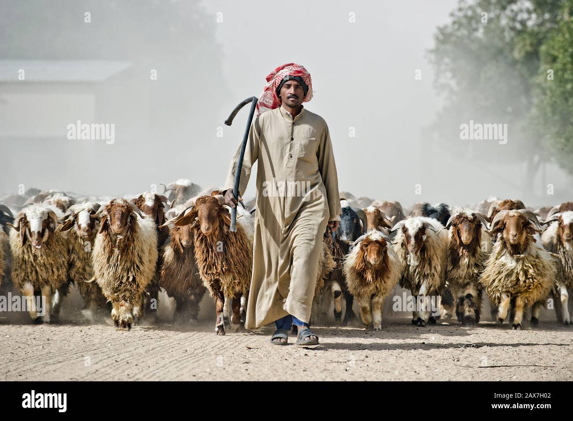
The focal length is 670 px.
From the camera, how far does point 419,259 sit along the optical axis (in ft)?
28.6

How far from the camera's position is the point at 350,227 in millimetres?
9055

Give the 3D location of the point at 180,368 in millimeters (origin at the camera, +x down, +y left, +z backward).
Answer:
(1292, 862, -5445)

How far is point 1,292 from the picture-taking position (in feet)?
28.3

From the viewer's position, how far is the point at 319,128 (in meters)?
6.50

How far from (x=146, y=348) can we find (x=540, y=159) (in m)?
37.0

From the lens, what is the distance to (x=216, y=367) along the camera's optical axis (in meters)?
5.48

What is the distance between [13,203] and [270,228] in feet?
31.5

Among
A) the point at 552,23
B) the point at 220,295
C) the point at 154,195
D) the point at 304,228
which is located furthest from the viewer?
the point at 552,23

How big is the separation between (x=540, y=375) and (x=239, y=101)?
3904 cm

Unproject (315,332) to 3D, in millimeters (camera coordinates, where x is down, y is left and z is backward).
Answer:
(1398, -337, -7660)

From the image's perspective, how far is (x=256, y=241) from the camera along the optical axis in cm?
649

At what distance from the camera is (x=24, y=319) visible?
8.41m

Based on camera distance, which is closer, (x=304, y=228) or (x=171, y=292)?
(x=304, y=228)

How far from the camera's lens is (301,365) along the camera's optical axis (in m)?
5.54

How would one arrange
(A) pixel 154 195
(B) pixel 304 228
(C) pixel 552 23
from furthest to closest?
(C) pixel 552 23
(A) pixel 154 195
(B) pixel 304 228

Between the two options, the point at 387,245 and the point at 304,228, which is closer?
the point at 304,228

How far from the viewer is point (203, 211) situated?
7582mm

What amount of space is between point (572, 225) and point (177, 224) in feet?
17.3

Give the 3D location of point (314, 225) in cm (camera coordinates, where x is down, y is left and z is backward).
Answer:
(14, -26, -621)

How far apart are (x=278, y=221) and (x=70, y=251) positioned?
142 inches

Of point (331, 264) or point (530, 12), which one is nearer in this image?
point (331, 264)

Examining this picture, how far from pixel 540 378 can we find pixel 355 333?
2.79 meters
